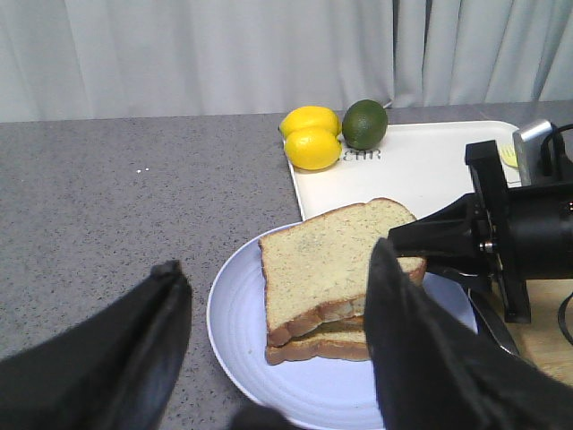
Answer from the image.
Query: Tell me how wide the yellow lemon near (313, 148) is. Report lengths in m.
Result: 0.074 metres
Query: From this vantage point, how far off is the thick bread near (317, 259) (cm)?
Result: 37.2 centimetres
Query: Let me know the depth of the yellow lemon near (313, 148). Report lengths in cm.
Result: 57.7 centimetres
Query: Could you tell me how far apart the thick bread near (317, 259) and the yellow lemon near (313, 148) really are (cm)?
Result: 23.5 centimetres
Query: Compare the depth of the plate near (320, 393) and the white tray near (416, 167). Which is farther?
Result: the white tray
